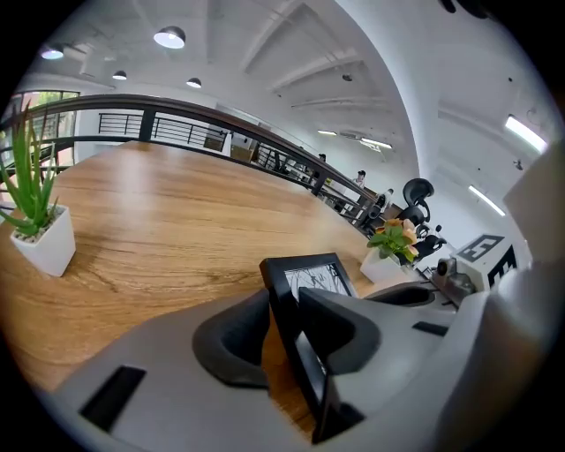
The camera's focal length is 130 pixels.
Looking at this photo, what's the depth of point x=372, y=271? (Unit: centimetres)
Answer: 24.2 centimetres
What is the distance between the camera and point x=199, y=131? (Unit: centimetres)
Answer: 379.1 centimetres
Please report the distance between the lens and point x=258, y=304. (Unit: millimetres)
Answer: 79 millimetres
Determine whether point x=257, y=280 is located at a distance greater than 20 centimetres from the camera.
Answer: no
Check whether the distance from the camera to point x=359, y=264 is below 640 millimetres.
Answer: yes
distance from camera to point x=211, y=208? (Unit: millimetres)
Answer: 217 millimetres
